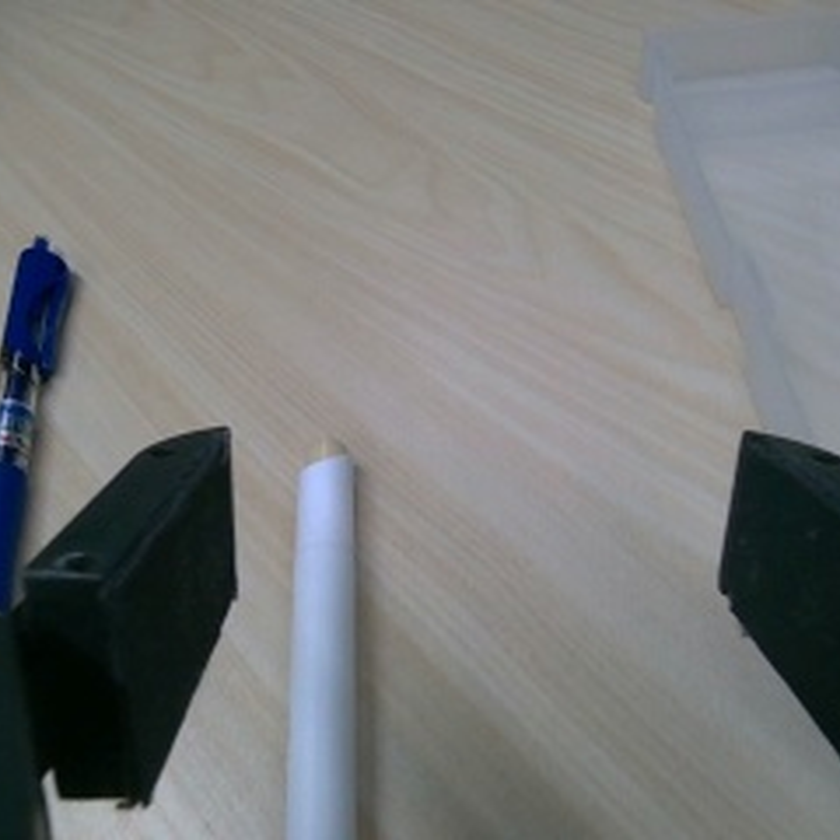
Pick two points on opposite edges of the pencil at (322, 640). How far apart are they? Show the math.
True size ≈ 1.3 cm
Edge pixels: (292, 640), (358, 640)
Size in pixels = 358 - 292 = 66 px
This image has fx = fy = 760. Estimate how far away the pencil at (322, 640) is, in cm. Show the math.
Depth = focal length * true size / size in pixels = 760 * 1.3 / 66 = 15.0 cm
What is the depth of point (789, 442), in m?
0.094
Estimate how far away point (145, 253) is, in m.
0.247
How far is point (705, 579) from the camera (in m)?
0.158
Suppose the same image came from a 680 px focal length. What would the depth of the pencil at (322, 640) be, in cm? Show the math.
Depth = focal length * true size / size in pixels = 680 * 1.3 / 66 = 13.4 cm
